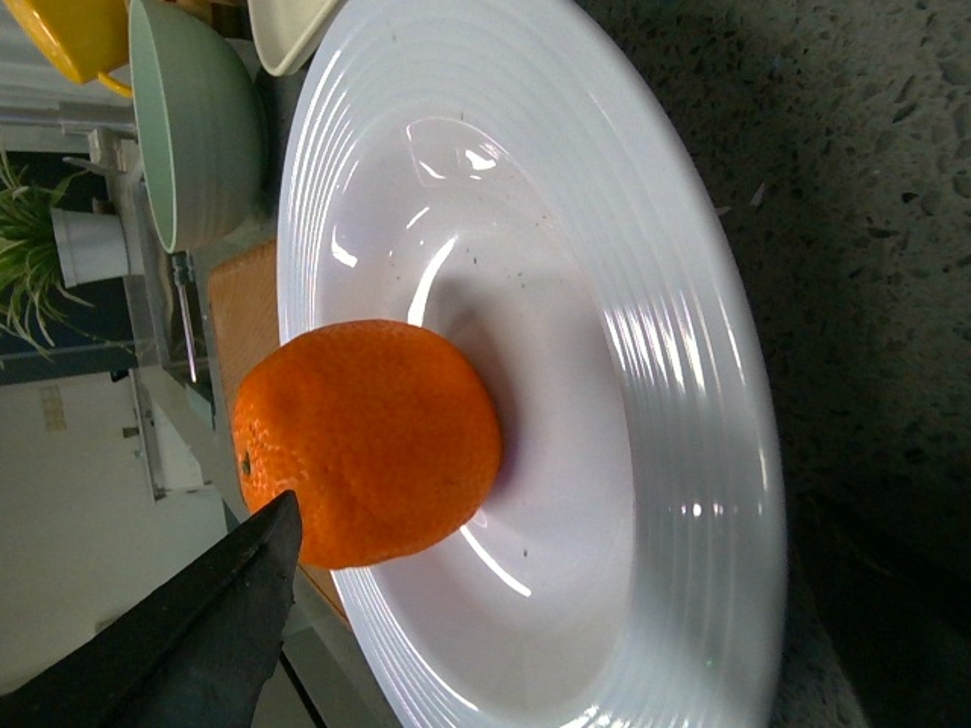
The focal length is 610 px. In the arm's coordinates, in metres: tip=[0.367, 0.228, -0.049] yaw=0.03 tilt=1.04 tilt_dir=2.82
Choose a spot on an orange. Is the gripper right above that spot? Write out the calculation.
Orange: at (366, 417)
Where the gripper would land: (703, 460)
Gap right in the picture ≈ -0.061 m
Gap up in the picture ≈ 0.000 m
Picture right, in the arm's axes = (cos(yaw), sin(yaw)) = (cos(0.03), sin(0.03)) = (1.000, 0.030)
Picture up, in the arm's axes = (-sin(yaw), cos(yaw)) = (-0.030, 1.000)
Move = gap right × picture right + gap up × picture up = -0.061 × (1.000, 0.030) + 0.000 × (-0.030, 1.000) = (-0.061, -0.002) m
Target = tip + move = (0.367, 0.228) + (-0.061, -0.002) = (0.306, 0.226) m
Distance to move = √((-0.061)² + (-0.002)²) = 0.061 m
Lined up (within 0.02 m)? 0.061 ≥ 0.02, so no
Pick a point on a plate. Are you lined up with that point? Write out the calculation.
Plate: at (493, 190)
Where the gripper would land: (703, 460)
Gap right in the picture ≈ -0.059 m
Gap up in the picture ≈ 0.055 m
Picture right, in the arm's axes = (cos(yaw), sin(yaw)) = (cos(0.03), sin(0.03)) = (1.000, 0.030)
Picture up, in the arm's axes = (-sin(yaw), cos(yaw)) = (-0.030, 1.000)
Move = gap right × picture right + gap up × picture up = -0.059 × (1.000, 0.030) + 0.055 × (-0.030, 1.000) = (-0.061, 0.053) m
Target = tip + move = (0.367, 0.228) + (-0.061, 0.053) = (0.306, 0.281) m
Distance to move = √((-0.061)² + 0.053²) = 0.081 m
Lined up (within 0.02 m)? 0.081 ≥ 0.02, so no
